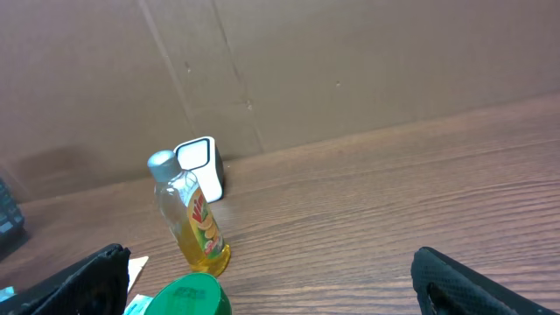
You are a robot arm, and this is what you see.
### Which way should the green-lidded jar slide to get closer to the centre of the photo, right or left?
right

### Scanning upward from the bottom edge of the image, which of the bottle located at x=184, y=206 or the green-lidded jar do you hit first?
the green-lidded jar

